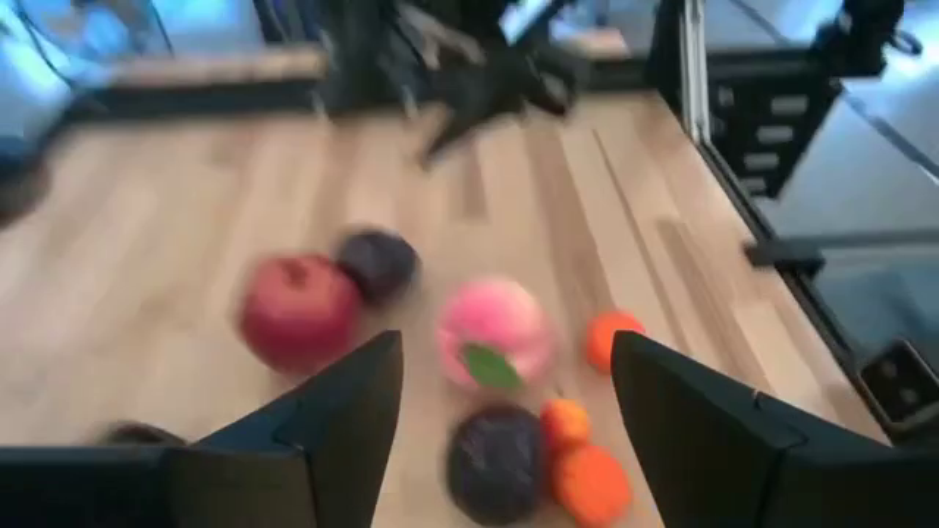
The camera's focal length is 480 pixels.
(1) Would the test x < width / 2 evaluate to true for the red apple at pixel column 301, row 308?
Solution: yes
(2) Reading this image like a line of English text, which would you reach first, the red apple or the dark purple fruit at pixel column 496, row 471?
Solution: the red apple
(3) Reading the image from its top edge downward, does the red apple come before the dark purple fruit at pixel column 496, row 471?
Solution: yes
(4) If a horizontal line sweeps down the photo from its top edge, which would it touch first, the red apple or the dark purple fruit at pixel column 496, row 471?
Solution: the red apple
